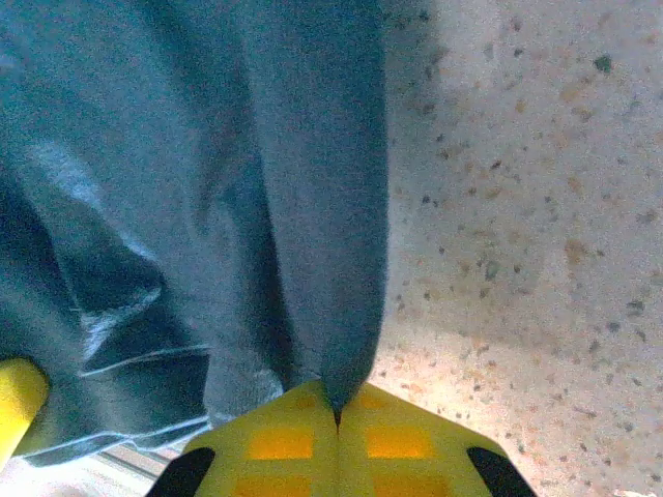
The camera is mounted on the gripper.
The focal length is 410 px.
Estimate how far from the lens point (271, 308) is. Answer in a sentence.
It's about 11.5cm away.

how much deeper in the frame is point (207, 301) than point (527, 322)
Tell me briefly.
Looks like 3.1cm.

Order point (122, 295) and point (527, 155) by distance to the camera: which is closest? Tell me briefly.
Point (527, 155), by the look of it.

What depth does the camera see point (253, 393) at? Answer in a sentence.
The depth is 12.8cm.

